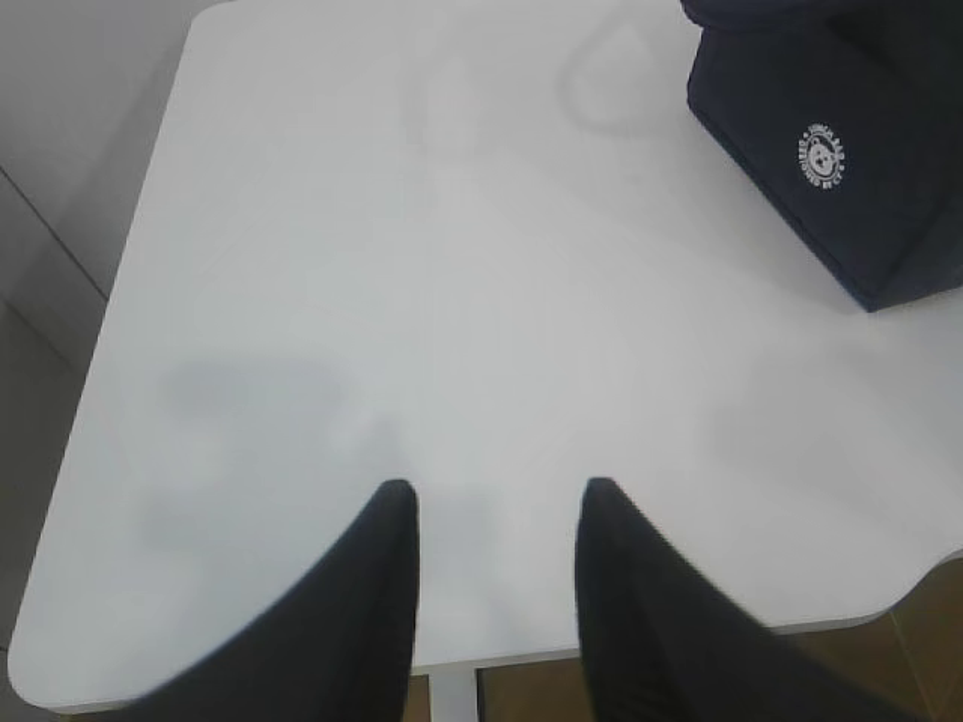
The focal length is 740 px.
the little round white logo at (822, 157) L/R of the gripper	right
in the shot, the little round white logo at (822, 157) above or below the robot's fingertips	above
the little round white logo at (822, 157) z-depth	0.400 m
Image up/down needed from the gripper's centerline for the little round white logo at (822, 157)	up
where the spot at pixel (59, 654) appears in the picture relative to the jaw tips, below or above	below
